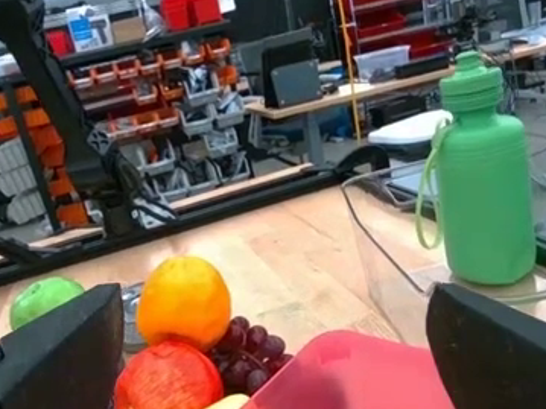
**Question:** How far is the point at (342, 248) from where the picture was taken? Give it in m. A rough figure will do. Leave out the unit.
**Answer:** 0.58

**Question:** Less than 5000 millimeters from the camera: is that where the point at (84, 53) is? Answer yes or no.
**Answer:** yes

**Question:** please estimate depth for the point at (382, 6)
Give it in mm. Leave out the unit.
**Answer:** 3751

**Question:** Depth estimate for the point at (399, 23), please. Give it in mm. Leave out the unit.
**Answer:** 3743

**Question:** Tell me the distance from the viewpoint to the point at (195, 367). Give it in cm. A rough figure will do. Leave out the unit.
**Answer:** 31

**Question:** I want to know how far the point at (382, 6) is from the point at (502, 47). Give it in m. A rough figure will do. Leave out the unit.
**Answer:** 1.34

